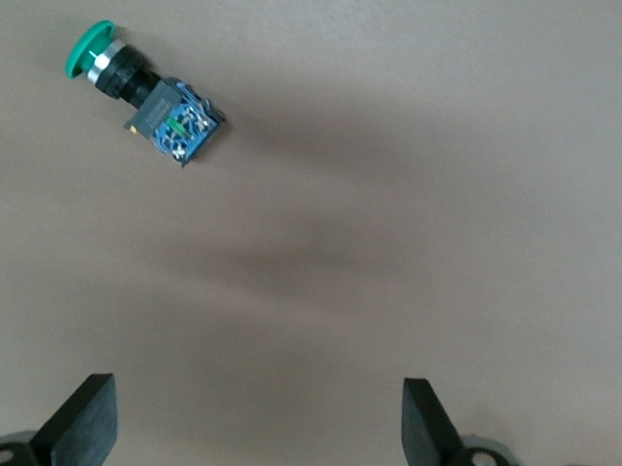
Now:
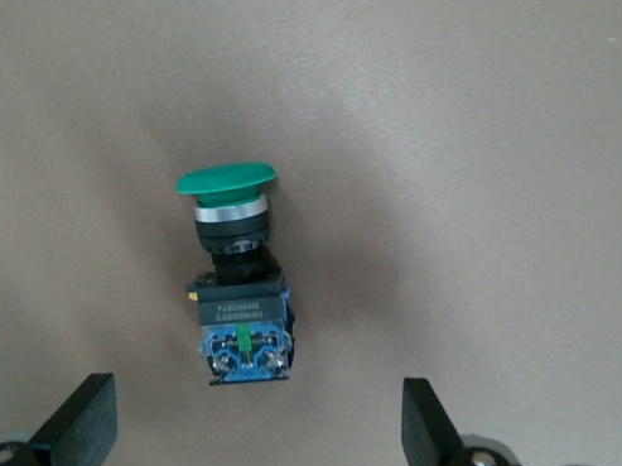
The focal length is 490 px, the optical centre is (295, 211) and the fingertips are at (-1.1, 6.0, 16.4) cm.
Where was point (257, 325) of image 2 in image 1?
[174, 112]
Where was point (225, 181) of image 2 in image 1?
[82, 45]
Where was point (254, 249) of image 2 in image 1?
[136, 72]
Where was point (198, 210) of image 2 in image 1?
[88, 76]
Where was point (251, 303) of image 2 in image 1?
[160, 102]
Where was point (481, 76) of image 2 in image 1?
out of view
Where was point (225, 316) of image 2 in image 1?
[154, 122]
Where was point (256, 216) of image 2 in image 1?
[119, 52]
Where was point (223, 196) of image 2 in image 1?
[91, 55]
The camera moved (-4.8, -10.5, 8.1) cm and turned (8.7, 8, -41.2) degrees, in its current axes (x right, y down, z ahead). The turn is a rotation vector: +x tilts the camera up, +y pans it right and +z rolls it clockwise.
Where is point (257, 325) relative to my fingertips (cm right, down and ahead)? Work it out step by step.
Same point in image 1: (174, 112)
Lens distortion: small
Corrected for the turn = (174, 112) rotated by (-8.7, -8, 41.2) degrees = (181, 101)
Shift in y = 101 − 325 = -224 px
Pixels from centre = 101 − 211 = -110 px
Depth = (focal length × move down − pixels from centre × move ahead) ÷ shift = (490 × (-10.5) − (-110) × 8.1) ÷ (-224) = (-5145 − (-891)) ÷ (-224) = -4254 ÷ (-224) = 19.0 cm
Right of the camera = (x − centre x) × depth ÷ focal length = (257 − 295) × 19.0 ÷ 490 = -1.5 cm
Down from the camera = (y − centre y) × depth ÷ focal length = (325 − 211) × 19.0 ÷ 490 = 4.4 cm
Offset = (right, down, depth) − fingertips = (-1.5, 4.4, 19.0) − (-1.1, 6.0, 16.4) = (-0.4, -1.6, 2.6) cm
Between the fingers? no
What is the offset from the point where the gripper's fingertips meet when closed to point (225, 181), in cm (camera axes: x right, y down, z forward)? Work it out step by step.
Same point in image 1: (82, 45)
Lens distortion: small
Corrected for the turn = (82, 45) rotated by (-8.7, -8, 41.2) degrees = (157, -7)
Shift in y = -7 − 181 = -188 px
Pixels from centre = -7 − 211 = -218 px
Depth = (focal length × move down − pixels from centre × move ahead) ÷ shift = (490 × (-10.5) − (-218) × 8.1) ÷ (-188) = (-5145 − (-1765.8)) ÷ (-188) = -3379.2 ÷ (-188) = 18.0 cm
Right of the camera = (x − centre x) × depth ÷ focal length = (225 − 295) × 18.0 ÷ 490 = -2.6 cm
Down from the camera = (y − centre y) × depth ÷ focal length = (181 − 211) × 18.0 ÷ 490 = -1.1 cm
Offset = (right, down, depth) − fingertips = (-2.6, -1.1, 18.0) − (-1.1, 6.0, 16.4) = (-1.5, -7.1, 1.6) cm
Between the fingers? no
